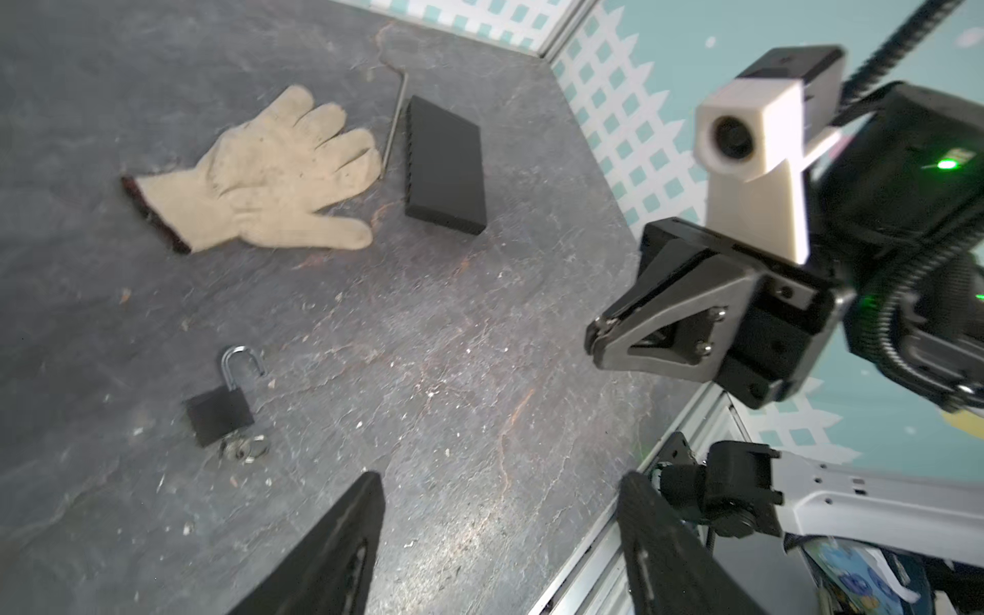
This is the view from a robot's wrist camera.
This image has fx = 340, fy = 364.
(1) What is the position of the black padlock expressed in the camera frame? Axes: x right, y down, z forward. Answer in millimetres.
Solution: (-202, 77, 247)
